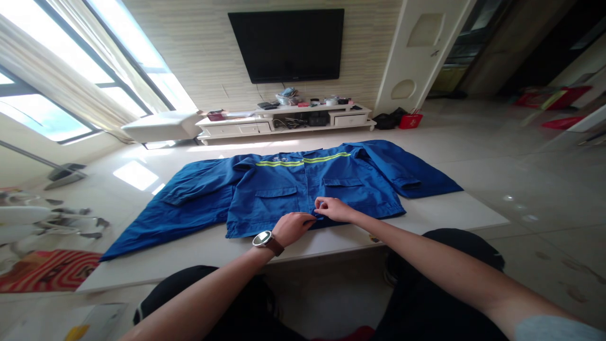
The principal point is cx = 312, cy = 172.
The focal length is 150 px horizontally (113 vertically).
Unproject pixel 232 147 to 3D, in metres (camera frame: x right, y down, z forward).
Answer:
(-0.998, -0.414, 1.833)

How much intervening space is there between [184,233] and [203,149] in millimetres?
1873

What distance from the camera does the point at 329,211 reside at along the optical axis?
1.286ft

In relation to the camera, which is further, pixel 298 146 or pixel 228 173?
pixel 298 146

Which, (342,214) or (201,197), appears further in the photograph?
(201,197)

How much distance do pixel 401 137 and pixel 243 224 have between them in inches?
85.82

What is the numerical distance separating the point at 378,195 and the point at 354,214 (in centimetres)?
23.9

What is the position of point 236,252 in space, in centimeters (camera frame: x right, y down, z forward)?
(-21.1, 29.3, 40.9)

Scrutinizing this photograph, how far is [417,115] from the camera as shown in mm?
1943

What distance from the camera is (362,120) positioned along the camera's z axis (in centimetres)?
182.1

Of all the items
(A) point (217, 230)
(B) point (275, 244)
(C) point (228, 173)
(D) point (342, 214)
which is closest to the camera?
(B) point (275, 244)

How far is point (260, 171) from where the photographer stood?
71.9 centimetres

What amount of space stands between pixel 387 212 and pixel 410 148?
1556mm

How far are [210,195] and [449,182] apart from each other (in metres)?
0.959

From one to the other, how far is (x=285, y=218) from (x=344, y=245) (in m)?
0.209

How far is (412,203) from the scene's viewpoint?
1.720 ft

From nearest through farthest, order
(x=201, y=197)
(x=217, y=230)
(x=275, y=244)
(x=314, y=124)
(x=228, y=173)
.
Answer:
(x=275, y=244)
(x=217, y=230)
(x=201, y=197)
(x=228, y=173)
(x=314, y=124)

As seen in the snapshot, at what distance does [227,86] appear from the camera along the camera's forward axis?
5.839 ft

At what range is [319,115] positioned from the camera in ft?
5.734

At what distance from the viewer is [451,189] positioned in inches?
22.22

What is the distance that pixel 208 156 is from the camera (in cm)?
194.4

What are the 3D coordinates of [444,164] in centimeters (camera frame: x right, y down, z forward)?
(119.6, -10.6, 133.1)

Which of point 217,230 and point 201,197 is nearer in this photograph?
point 217,230
